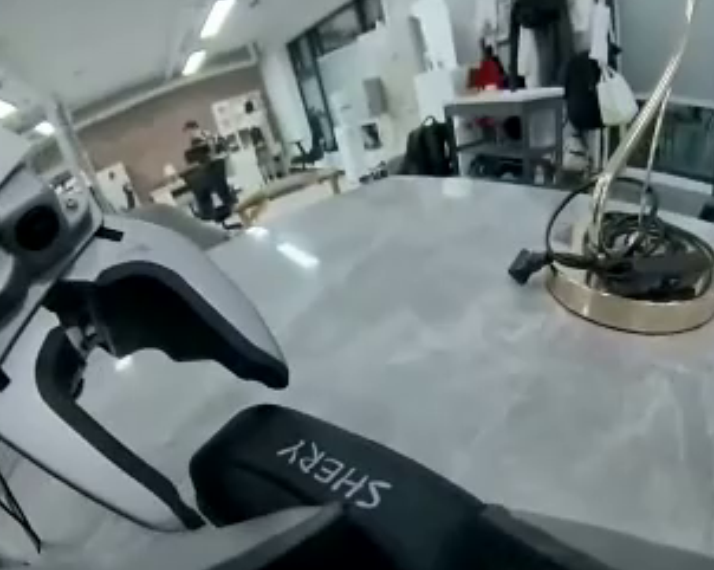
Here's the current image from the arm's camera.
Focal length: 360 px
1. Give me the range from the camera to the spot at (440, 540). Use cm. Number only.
8.7
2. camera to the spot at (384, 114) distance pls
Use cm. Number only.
360.6
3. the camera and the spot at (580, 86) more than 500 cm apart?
no
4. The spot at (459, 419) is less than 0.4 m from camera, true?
yes
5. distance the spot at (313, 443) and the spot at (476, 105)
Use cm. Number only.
233.0
